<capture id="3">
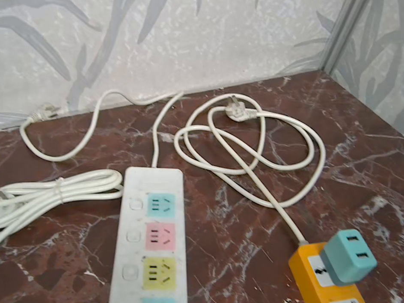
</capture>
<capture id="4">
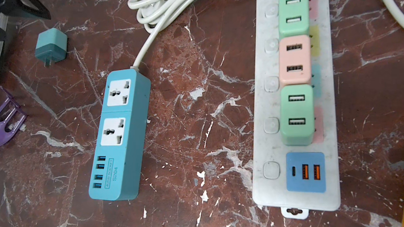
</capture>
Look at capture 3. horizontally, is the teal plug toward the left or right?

right

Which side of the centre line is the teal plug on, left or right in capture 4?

left

